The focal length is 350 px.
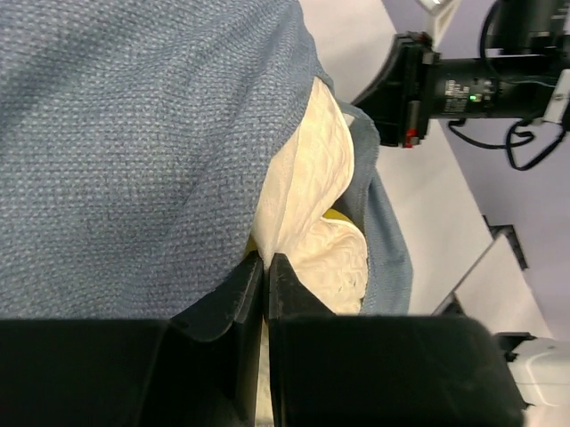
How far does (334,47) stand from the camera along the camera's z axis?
19.29 inches

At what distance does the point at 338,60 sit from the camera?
0.490m

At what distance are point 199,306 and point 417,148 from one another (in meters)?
0.551

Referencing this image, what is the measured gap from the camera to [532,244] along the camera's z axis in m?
0.634

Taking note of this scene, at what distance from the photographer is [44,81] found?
7.30 inches

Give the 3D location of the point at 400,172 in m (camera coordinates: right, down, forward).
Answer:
(0.179, -0.078, 0.531)

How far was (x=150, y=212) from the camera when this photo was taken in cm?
19.5

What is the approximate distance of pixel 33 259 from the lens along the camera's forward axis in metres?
0.172

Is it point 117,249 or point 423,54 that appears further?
point 423,54

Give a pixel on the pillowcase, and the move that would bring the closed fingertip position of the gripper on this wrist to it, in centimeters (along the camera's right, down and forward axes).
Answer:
(134, 133), offset (-7.7, -6.6, 4.0)

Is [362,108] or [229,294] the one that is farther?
[362,108]

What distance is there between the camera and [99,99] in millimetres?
195

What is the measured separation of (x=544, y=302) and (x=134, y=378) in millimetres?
834

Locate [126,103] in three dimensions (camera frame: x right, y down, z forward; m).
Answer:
(-0.089, -0.068, 0.194)

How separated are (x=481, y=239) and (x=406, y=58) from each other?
430mm

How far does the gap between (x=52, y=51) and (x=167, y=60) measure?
6.0 cm

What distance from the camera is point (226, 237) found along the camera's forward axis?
144 mm

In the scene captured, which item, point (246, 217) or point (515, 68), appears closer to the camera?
point (246, 217)
